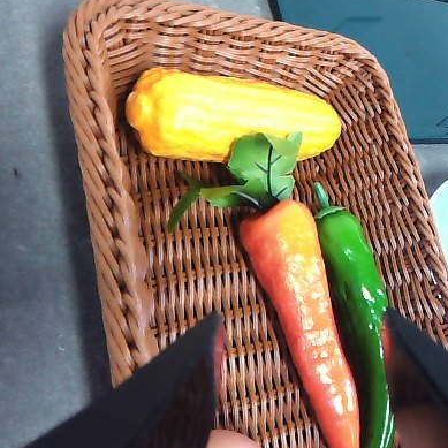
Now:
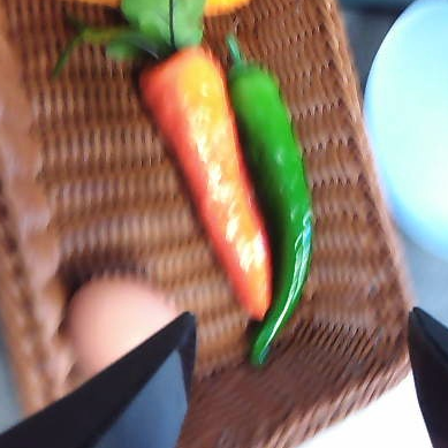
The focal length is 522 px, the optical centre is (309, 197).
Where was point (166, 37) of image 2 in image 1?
[266, 188]
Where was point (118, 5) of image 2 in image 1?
[225, 161]
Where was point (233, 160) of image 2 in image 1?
[326, 300]
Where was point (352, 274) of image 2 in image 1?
hidden
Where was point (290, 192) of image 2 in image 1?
[379, 329]
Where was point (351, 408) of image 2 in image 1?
out of view
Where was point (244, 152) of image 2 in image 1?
[332, 291]
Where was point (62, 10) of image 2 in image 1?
[174, 167]
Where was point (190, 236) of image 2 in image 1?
[283, 379]
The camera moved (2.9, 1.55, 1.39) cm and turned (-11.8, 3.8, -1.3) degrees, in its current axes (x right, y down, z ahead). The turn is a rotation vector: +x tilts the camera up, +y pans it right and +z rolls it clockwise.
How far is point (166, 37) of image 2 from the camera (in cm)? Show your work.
Same point in image 1: (266, 188)
Lens distortion: small
Corrected for the turn = (266, 188) rotated by (11.8, -3.8, 1.3) degrees = (231, 77)
Disparity in x = 231 - 166 = 65 px
Pixels from centre = 231 - 309 = -78 px
Depth = (focal length × move right - pixels from centre × move ahead) / disparity = (522 × 2.9 - (-78) × 1.39) / 65 = (1513.8 - (-108.42)) / 65 = 1622.22 / 65 = 25.0 cm
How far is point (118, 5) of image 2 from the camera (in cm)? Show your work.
Same point in image 1: (225, 161)
Lens distortion: small
Corrected for the turn = (225, 161) rotated by (11.8, -3.8, 1.3) degrees = (187, 46)
Disparity in x = 187 - 118 = 69 px
Pixels from centre = 187 - 309 = -122 px
Depth = (focal length × move right - pixels from centre × move ahead) / disparity = (522 × 2.9 - (-122) × 1.39) / 69 = (1513.8 - (-169.58)) / 69 = 1683.38 / 69 = 24.4 cm
